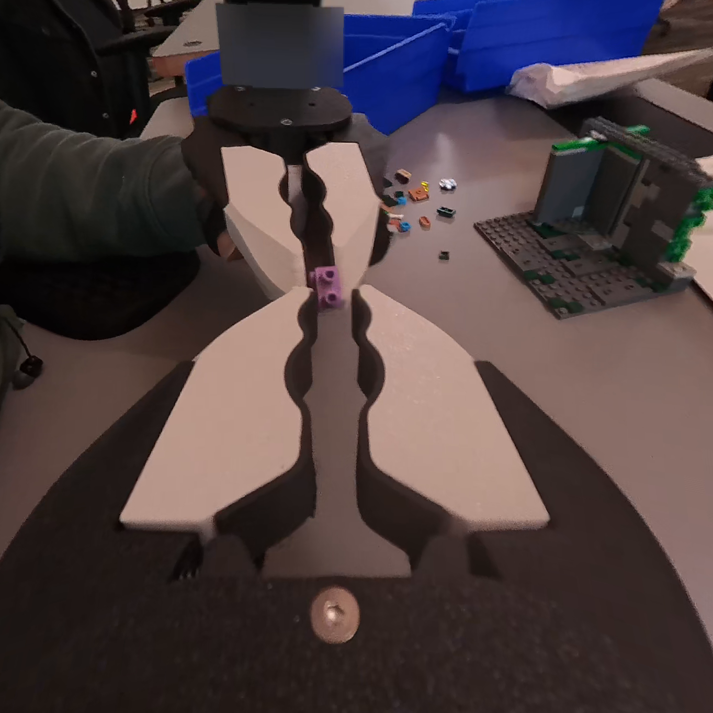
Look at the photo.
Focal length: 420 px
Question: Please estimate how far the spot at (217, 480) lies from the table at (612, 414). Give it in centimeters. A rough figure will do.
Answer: 24 cm

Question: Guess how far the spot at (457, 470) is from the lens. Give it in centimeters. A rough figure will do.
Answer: 7 cm

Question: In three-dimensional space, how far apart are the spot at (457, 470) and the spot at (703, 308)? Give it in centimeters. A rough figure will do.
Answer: 31 cm

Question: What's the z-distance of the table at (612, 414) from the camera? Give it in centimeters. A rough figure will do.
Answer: 25 cm

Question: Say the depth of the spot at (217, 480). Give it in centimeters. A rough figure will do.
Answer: 7 cm

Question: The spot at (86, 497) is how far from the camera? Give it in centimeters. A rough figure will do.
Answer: 7 cm

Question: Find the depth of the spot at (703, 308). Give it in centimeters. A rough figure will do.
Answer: 29 cm

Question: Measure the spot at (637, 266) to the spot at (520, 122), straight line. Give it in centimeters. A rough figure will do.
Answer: 31 cm

